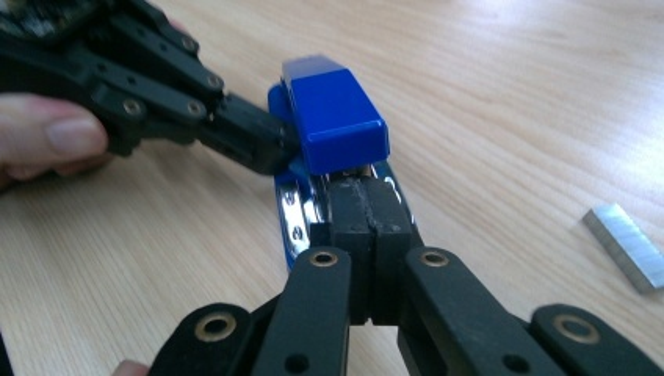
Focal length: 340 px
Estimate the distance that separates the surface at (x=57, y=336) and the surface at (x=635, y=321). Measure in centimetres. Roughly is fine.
They're about 23 centimeters apart.
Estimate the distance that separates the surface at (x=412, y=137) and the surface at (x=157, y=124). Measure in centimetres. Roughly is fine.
They're about 13 centimeters apart.
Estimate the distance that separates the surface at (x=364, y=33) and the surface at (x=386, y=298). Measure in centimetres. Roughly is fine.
They're about 23 centimeters apart.
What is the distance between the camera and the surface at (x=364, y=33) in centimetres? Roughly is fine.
26 centimeters.
